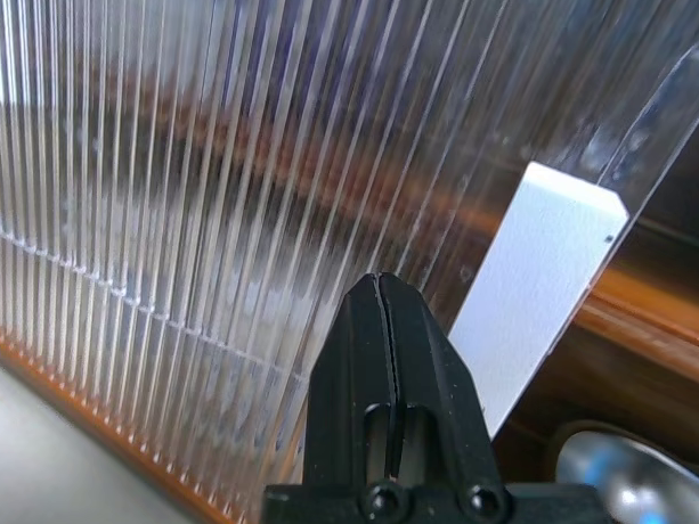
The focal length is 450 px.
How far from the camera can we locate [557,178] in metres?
0.092

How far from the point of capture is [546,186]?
92 mm

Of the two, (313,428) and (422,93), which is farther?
(422,93)

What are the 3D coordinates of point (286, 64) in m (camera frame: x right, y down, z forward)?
(-0.018, -0.058, 0.132)

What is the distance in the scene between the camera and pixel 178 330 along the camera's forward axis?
0.618ft

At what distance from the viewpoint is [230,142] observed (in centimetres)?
15.0

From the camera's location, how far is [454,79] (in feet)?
0.375

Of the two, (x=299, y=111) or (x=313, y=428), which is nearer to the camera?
(x=313, y=428)

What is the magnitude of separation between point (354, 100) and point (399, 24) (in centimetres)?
2.3

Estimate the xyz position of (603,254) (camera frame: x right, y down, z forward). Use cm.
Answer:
(5.1, -0.1, 9.0)

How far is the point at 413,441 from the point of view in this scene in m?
0.070

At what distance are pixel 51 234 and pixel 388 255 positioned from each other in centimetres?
16.2

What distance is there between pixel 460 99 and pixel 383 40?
0.026 metres

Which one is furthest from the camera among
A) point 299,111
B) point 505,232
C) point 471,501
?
point 299,111

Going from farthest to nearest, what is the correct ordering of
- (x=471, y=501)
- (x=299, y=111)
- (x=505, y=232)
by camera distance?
(x=299, y=111) → (x=505, y=232) → (x=471, y=501)

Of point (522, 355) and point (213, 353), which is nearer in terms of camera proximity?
point (522, 355)

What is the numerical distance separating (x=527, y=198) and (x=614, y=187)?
0.081 feet

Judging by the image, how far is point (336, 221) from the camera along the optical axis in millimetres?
140

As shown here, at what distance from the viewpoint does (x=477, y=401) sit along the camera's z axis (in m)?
0.070

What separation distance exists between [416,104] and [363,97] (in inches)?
0.61

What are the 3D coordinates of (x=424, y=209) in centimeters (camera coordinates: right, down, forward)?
(2.1, -1.5, 12.5)

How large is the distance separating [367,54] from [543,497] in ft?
0.358

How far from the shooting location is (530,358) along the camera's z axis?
9.7 cm
